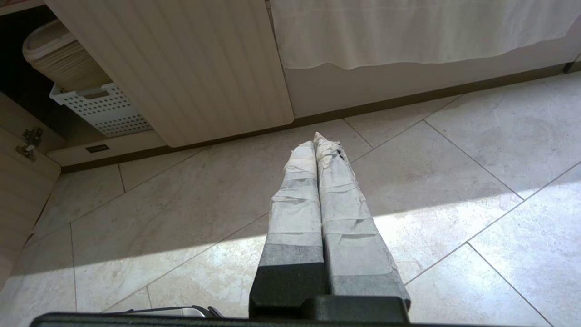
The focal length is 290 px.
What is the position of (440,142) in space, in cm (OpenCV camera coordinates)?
(42.7, -6.1, 83.6)

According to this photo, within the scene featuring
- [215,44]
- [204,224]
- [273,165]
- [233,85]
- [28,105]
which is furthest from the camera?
[28,105]

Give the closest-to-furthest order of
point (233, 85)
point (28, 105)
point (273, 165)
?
point (233, 85) → point (273, 165) → point (28, 105)

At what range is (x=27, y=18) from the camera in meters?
0.913

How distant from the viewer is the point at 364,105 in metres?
0.914

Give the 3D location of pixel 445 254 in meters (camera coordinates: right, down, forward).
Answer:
(0.352, 0.208, 0.665)

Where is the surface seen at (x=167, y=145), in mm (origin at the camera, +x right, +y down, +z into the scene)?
(-417, -60, 973)

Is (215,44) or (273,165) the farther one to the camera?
(273,165)

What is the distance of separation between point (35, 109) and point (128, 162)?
0.400 m

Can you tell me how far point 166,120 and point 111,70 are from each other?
0.633ft

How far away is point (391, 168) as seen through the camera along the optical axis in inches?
32.08

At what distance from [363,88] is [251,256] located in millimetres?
560

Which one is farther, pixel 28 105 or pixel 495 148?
pixel 28 105

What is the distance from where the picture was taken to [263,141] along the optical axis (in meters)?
0.957

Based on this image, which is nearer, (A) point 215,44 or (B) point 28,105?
(A) point 215,44

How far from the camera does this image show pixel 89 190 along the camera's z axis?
97.6 centimetres

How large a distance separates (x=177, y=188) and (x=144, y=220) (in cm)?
13.3

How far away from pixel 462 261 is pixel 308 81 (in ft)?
1.904

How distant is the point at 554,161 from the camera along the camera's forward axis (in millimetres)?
750

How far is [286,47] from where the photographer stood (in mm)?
699

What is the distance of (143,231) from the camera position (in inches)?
33.44

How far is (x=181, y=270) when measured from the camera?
75.8 cm

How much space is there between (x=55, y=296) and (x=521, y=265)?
1.160 m
